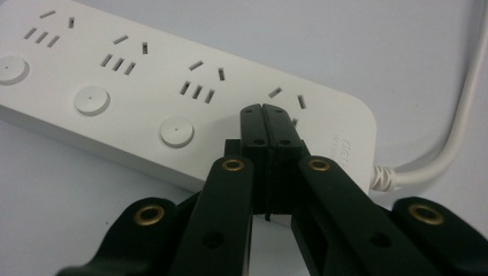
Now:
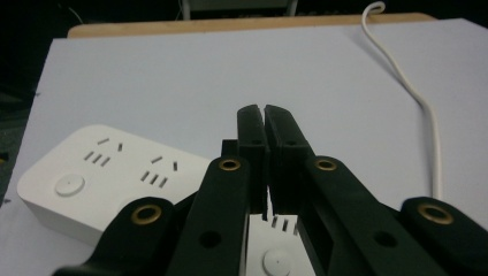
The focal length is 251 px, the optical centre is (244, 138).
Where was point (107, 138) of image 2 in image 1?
[53, 10]
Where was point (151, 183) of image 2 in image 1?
[114, 69]
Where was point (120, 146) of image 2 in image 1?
[71, 22]
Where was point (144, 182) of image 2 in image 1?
[105, 67]
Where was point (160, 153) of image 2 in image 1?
[125, 31]
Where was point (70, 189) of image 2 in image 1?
[10, 75]
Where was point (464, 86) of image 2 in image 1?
out of view
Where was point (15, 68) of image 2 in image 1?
out of view
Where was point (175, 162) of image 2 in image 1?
[145, 43]
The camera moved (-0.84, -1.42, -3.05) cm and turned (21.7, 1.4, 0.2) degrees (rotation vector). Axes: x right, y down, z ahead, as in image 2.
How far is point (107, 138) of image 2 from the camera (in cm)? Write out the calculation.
Same point in image 1: (53, 10)
Lens distortion: small
Without the rotation = (53, 10) rotated by (-21.7, -1.4, -0.2) degrees = (64, 114)
Disparity in x = 64 - 107 = -43 px
Pixels from centre = 64 - 244 = -180 px
Depth = (focal length · move right - pixels from centre · move ahead) / disparity = (251 · (-0.84) - (-180) · (-3.05)) / (-43) = (-210.84 - 549) / (-43) = -759.84 / (-43) = 17.7 cm
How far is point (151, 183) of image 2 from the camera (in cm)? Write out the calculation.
Same point in image 1: (114, 69)
Lens distortion: small
Without the rotation = (114, 69) rotated by (-21.7, -1.4, -0.2) degrees = (110, 166)
Disparity in x = 110 - 151 = -41 px
Pixels from centre = 110 - 244 = -134 px
Depth = (focal length · move right - pixels from centre · move ahead) / disparity = (251 · (-0.84) - (-134) · (-3.05)) / (-41) = (-210.84 - 408.7) / (-41) = -619.54 / (-41) = 15.1 cm
